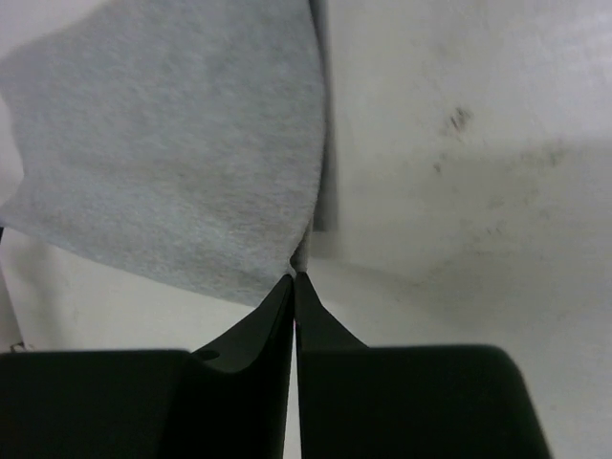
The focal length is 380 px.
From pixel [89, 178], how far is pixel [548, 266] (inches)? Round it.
approx. 12 in
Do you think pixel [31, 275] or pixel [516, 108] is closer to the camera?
pixel [516, 108]
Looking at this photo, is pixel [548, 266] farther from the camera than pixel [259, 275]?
no
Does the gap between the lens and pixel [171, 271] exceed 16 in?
no
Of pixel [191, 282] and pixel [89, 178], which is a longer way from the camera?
pixel [89, 178]
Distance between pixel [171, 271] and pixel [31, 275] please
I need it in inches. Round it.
approx. 15 in
